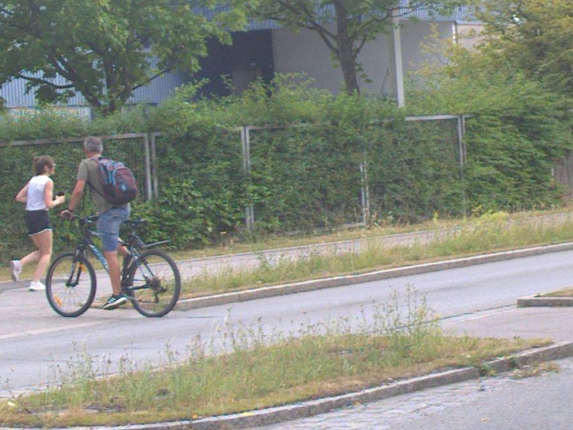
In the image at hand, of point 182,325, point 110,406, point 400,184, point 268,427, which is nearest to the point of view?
point 268,427

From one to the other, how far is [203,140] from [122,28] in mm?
2080

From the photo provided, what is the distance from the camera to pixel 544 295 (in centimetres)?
2137

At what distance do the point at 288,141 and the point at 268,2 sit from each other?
2.44 m

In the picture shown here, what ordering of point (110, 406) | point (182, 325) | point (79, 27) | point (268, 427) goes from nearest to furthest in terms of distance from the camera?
point (268, 427) < point (110, 406) < point (182, 325) < point (79, 27)

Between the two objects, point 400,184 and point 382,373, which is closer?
point 382,373

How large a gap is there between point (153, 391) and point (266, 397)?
2.42 feet

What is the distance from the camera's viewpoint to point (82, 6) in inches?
1310

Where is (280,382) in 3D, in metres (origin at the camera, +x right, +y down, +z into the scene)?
(-0.04, 1.06, 14.28)

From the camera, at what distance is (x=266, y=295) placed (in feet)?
76.9

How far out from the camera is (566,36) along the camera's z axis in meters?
40.9

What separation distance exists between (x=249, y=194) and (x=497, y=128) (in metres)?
6.73

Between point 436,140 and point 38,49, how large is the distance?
23.5 feet

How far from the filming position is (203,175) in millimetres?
32553

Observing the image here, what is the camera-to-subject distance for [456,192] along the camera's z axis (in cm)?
3726

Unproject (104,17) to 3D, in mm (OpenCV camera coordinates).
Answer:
(-2571, -2758, 31381)

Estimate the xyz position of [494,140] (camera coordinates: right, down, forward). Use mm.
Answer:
(3567, -1263, 38198)

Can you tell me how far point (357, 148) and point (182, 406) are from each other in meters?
21.6

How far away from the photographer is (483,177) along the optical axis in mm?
37987

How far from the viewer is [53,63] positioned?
33204mm

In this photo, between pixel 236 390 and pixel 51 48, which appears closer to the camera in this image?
pixel 236 390

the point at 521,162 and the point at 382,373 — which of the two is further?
the point at 521,162

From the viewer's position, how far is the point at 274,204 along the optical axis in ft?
110
